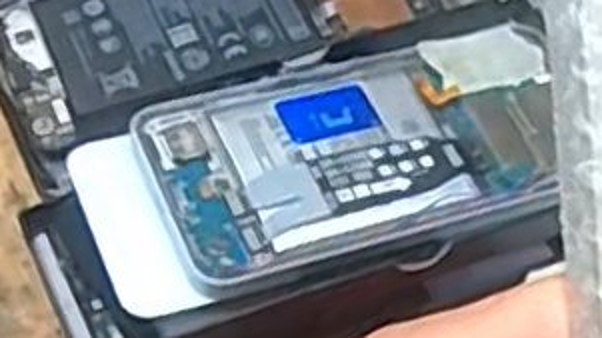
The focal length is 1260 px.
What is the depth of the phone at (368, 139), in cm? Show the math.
Edges: (166, 208), (551, 108)
Real span across the line of sight ≈ 13.5 cm
Span in pixels = √((551 − 166)² + (208 − 108)²) = 398 px
Distance = focal length × real span / span in pixels = 1260 × 13.5 / 398 = 42.7 cm
